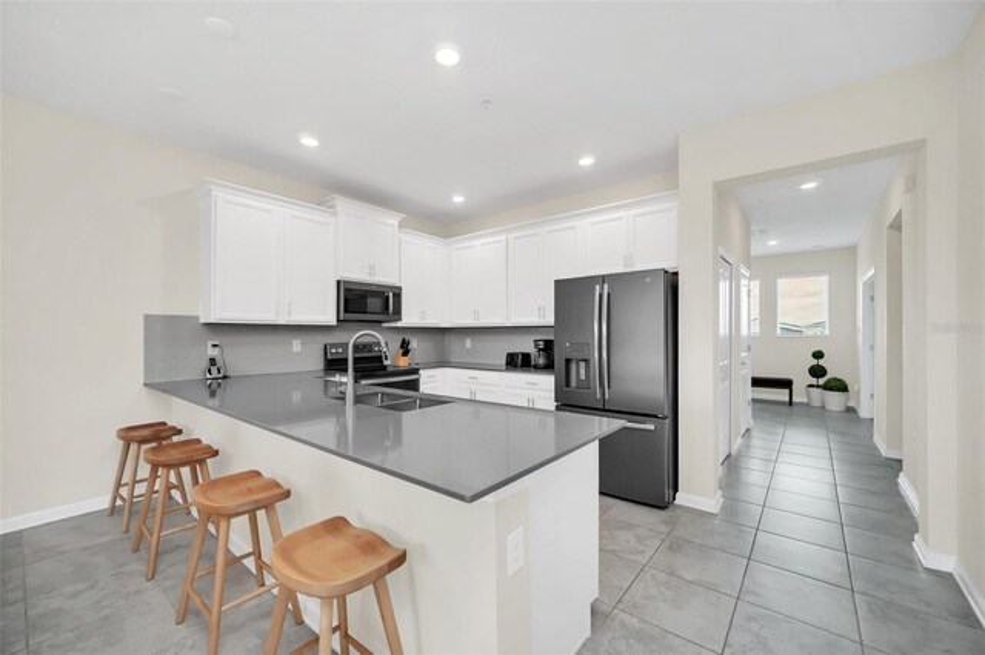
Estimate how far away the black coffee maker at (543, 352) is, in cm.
446.5
